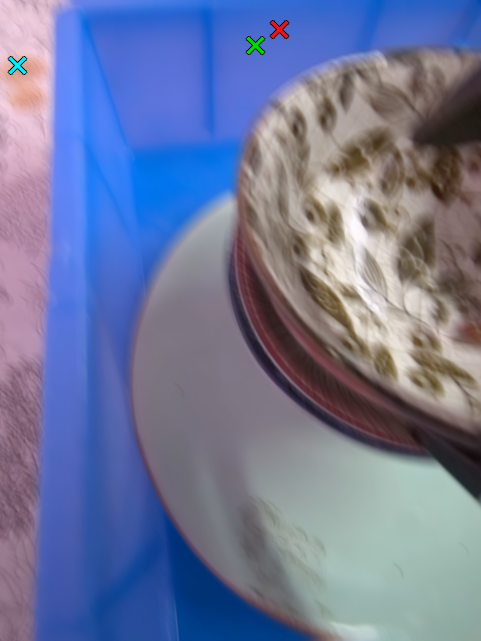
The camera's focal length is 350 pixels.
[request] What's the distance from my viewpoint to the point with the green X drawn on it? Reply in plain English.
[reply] The depth at the point with the green X drawn on it is 0.196 m.
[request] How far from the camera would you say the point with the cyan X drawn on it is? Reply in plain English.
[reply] Relative to the camera, the point with the cyan X drawn on it sits at a depth of 0.287 m.
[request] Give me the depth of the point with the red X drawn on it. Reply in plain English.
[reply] The photo places the point with the red X drawn on it at a depth of 0.191 m.
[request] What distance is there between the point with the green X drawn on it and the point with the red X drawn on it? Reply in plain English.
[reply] The segment joining the point with the green X drawn on it and the point with the red X drawn on it has a length of 0.015 m.
